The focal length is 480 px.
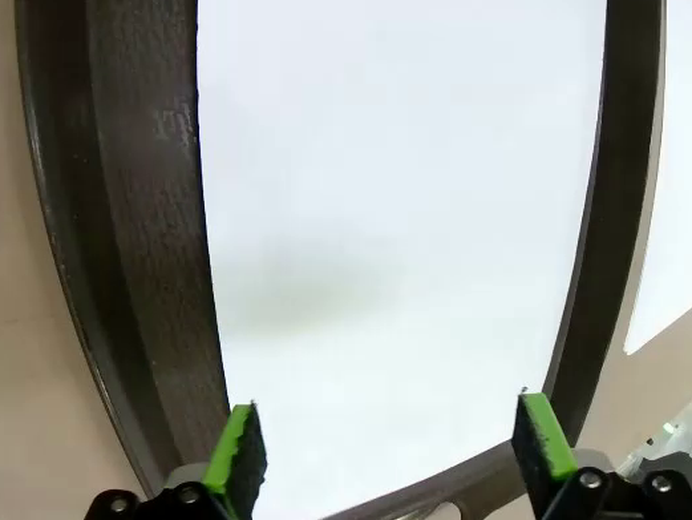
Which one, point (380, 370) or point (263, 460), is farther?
point (380, 370)

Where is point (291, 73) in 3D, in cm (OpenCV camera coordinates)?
(-2.0, -6.7, 16.3)

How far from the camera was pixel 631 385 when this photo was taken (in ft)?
1.38

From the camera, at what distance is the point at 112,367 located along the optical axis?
0.525 ft

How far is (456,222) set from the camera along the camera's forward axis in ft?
0.73

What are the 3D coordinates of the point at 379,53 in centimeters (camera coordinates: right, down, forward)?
(1.2, -8.0, 17.3)

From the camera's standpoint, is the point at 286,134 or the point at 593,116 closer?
the point at 286,134

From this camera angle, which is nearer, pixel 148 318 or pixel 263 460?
pixel 263 460

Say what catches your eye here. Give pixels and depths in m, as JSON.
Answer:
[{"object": "sheet", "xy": [392, 201], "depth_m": 0.202}]

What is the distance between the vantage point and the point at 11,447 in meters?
0.16

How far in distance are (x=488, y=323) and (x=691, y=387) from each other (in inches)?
21.34

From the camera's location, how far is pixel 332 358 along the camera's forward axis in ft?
0.72

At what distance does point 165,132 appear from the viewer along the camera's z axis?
0.500ft

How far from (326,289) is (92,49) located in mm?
132

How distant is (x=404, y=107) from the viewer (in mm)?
187

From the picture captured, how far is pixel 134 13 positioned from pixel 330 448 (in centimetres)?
22.1

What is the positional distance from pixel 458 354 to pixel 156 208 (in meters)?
0.18

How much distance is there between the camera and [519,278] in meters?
0.26
